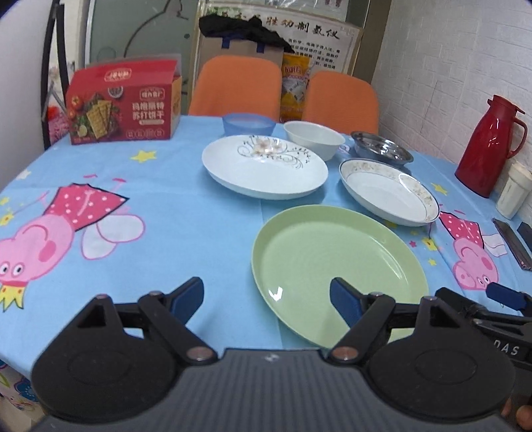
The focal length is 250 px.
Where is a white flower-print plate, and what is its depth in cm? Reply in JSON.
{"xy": [264, 165], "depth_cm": 37.5}
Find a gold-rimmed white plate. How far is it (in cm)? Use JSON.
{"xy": [387, 191], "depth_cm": 38.2}
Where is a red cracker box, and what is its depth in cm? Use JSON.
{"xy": [124, 105], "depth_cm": 34.5}
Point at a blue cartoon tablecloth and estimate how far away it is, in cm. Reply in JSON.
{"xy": [160, 185], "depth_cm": 29.3}
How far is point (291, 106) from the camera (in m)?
1.234
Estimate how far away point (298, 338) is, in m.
0.171
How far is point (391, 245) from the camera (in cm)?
26.1
